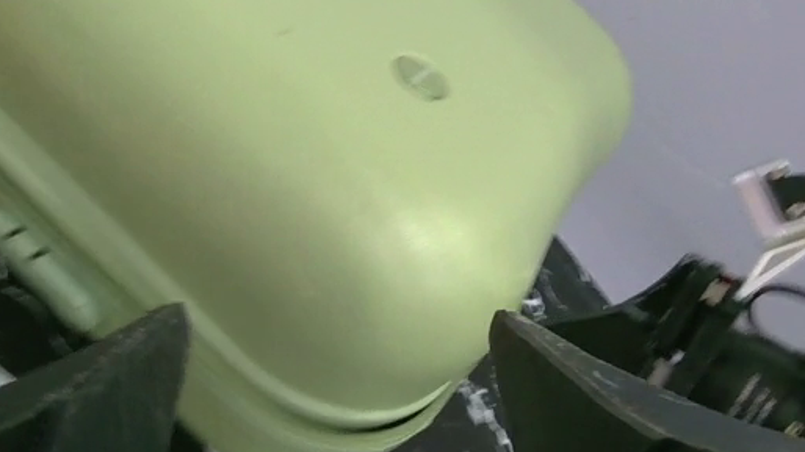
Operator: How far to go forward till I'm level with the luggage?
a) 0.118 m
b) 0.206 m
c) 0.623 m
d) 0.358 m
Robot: a)
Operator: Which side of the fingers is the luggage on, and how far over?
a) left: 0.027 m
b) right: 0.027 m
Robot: a)
